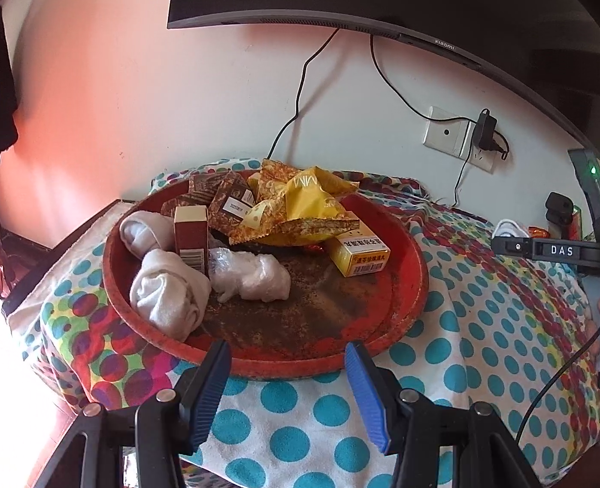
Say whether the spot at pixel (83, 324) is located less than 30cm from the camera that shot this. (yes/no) yes
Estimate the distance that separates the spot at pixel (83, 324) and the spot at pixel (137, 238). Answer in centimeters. Between the spot at pixel (83, 324) and the spot at pixel (137, 238), the distance is 9.5cm.
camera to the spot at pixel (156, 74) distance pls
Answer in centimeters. The camera sees the spot at pixel (156, 74) at a depth of 46.0cm.
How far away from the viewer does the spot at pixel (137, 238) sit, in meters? The depth of the spot at pixel (137, 238) is 0.212m.
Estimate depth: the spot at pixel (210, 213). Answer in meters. The camera is separated from the spot at pixel (210, 213) by 0.255m.
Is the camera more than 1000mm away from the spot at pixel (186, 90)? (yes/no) no
